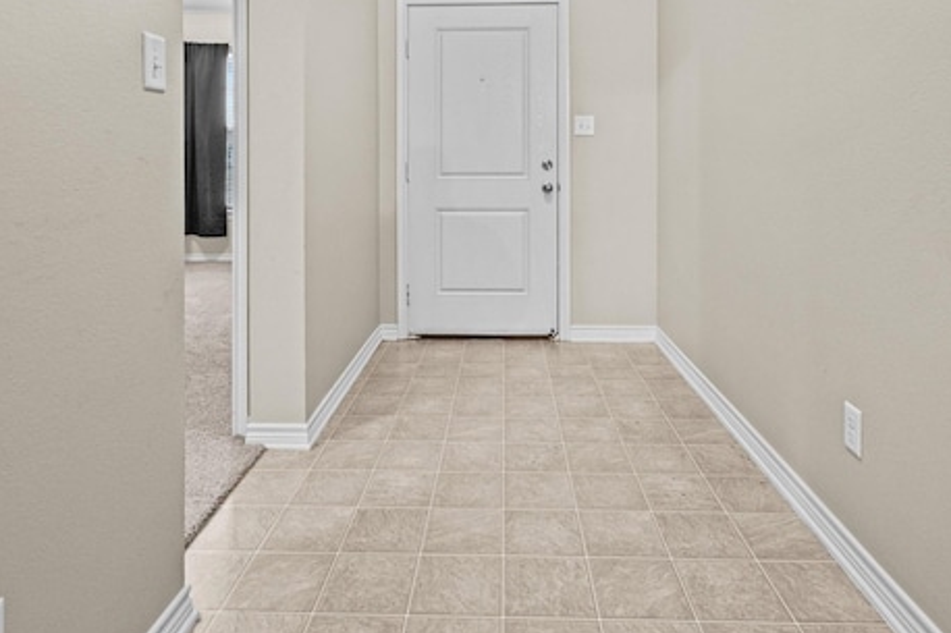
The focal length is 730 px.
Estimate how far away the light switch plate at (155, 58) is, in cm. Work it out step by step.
Opposite edges: (153, 32), (153, 92)
Actual size: about 11.0 cm
Size in the image = 92 - 32 = 60 px
Depth = focal length * actual size / size in the image = 730 * 11.0 / 60 = 133.8 cm
